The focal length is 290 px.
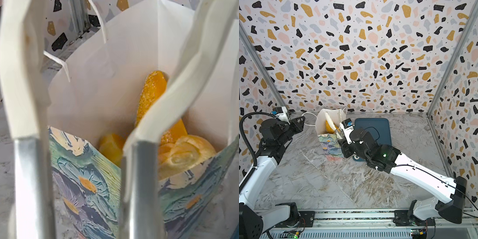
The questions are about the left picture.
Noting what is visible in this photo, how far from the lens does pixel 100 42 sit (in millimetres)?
315

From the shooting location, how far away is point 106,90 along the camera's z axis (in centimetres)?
34.9

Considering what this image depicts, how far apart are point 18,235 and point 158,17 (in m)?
0.324

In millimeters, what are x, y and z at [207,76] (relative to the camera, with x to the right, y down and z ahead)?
(22, -10, 79)

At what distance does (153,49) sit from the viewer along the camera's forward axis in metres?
0.375

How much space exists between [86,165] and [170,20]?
193 mm

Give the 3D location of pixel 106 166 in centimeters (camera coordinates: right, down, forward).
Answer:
(-1.0, 3.3, 21.5)

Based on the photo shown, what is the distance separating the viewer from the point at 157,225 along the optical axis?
66 mm

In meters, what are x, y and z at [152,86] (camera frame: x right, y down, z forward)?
(0.039, -0.038, 0.377)

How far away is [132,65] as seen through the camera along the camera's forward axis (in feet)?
1.197

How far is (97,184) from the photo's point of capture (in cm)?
24.2

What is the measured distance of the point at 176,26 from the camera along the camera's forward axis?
1.129 ft

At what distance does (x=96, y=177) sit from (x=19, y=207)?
0.177 m

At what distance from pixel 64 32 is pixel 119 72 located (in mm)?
522

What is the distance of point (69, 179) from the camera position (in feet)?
0.889

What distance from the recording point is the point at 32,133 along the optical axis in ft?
0.210
